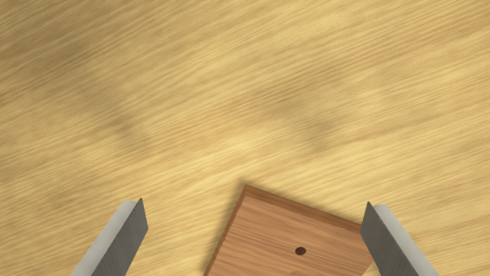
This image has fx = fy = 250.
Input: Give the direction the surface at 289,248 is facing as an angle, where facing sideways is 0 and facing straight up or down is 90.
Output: 90 deg
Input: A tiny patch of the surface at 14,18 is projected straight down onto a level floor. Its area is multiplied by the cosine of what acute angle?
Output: 0 deg
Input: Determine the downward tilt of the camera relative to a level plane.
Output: 68 deg
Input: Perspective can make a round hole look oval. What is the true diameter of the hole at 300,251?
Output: 0.7 cm
